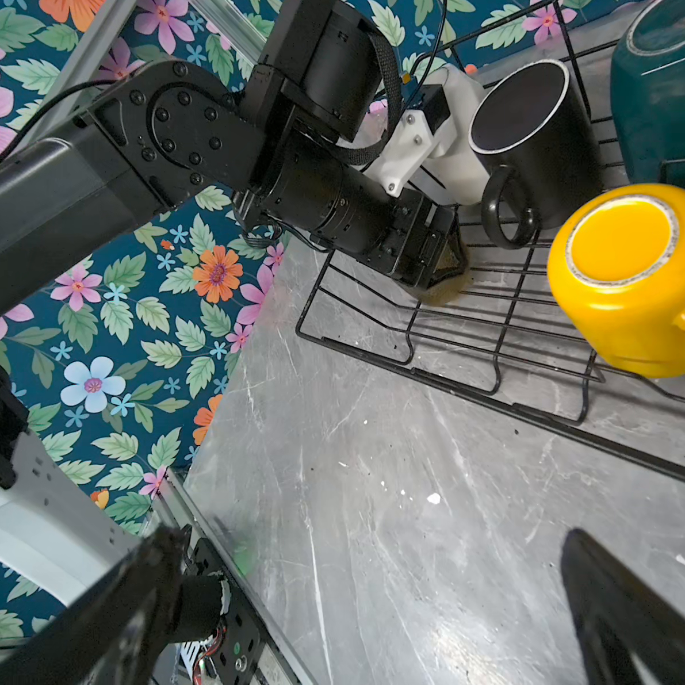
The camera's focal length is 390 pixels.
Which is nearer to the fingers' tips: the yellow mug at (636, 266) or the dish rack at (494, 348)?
the yellow mug
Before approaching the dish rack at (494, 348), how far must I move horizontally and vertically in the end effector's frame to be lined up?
right 128 mm and down 96 mm
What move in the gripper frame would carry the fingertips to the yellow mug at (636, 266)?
right 137 mm, up 26 mm and forward 123 mm
